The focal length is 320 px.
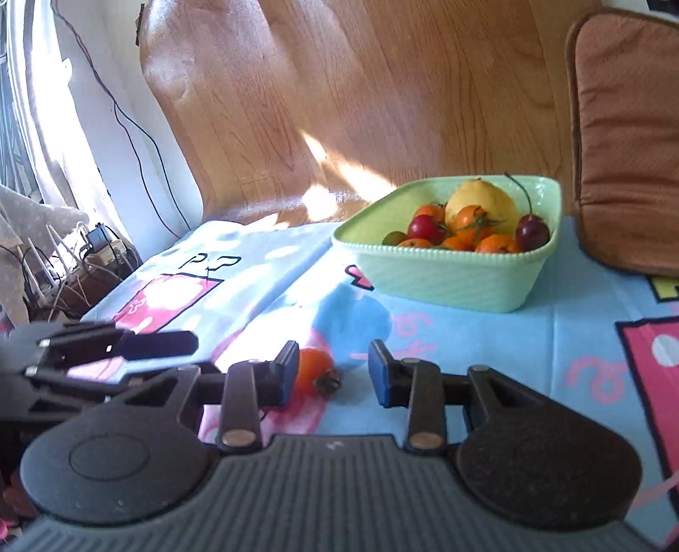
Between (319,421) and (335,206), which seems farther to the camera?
(335,206)

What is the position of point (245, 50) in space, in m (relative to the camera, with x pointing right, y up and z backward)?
(-0.131, 0.336, -0.378)

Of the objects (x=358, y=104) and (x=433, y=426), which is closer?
(x=433, y=426)

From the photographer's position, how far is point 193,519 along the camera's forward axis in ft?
0.112

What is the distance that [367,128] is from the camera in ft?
1.237

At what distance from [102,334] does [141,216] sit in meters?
0.634

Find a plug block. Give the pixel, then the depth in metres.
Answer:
(99, 242), 0.606 metres

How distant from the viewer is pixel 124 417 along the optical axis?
54mm

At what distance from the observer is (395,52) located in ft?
0.942

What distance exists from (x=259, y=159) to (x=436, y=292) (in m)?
0.416

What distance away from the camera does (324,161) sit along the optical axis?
1.462 feet

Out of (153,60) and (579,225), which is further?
(153,60)

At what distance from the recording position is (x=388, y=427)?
0.483 ft

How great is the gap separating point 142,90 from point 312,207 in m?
0.509

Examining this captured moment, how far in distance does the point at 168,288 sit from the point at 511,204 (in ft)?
1.433

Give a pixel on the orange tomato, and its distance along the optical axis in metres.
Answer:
(312,373), 0.173 metres

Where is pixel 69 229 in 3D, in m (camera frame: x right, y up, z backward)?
(-0.682, 0.114, -0.606)

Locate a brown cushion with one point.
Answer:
(627, 148)

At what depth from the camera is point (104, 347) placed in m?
0.156

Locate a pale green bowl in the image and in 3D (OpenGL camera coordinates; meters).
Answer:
(449, 282), at (0.075, -0.005, -0.192)

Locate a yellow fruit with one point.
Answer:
(481, 199)

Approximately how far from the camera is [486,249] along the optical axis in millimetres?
187
